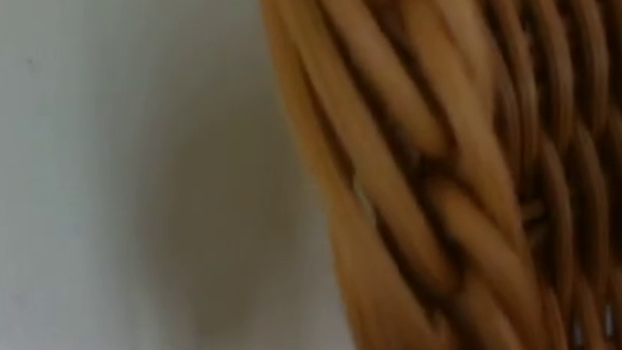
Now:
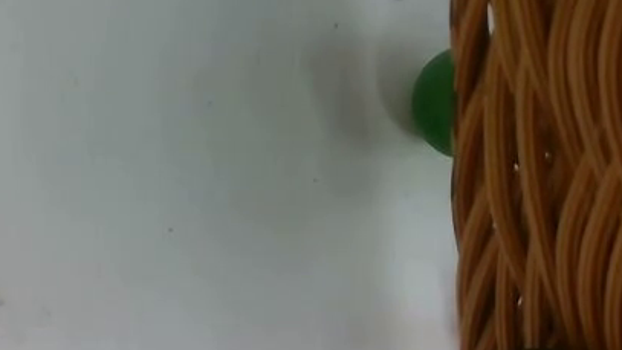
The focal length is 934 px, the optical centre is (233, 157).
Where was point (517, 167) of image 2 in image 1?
moved
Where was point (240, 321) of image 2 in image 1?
out of view
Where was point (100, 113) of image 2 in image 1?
out of view
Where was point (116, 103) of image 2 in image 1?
out of view
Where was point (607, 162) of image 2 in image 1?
moved
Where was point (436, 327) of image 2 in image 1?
out of view
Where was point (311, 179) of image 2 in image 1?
out of view
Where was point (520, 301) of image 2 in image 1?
moved
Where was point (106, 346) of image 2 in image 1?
out of view
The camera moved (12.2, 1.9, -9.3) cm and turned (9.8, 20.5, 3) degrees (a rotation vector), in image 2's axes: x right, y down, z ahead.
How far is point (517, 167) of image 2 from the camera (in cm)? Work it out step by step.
Match in image 1: it moved, so can't triangulate
Depth by eye ≈ 12.9 cm
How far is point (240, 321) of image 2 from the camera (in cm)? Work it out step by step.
Match in image 1: out of view, so can't triangulate
Depth by eye ≈ 32.8 cm
